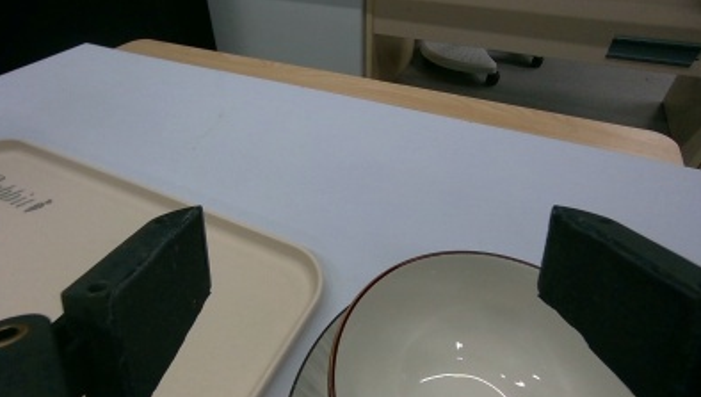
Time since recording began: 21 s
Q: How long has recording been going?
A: 21 seconds
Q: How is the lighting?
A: Fairly dim, with bright reflections in the bowl.
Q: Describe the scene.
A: Two dark gripper fingers reach over a table with a white surface and a light wood edge. A beige tray lies on the left, and a pale bowl with a dark reddish rim sits at the bottom, overlapping another rimmed dish. Wooden furniture and part of a wheeled chair base are visible in the background.
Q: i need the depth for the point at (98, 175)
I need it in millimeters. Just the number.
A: 324
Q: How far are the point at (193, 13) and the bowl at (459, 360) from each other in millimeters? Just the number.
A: 1372
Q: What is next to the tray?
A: A pale bowl with a dark rim is to the right of the tray.
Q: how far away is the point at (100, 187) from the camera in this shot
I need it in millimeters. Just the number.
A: 319
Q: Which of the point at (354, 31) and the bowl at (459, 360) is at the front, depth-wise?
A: bowl at (459, 360)
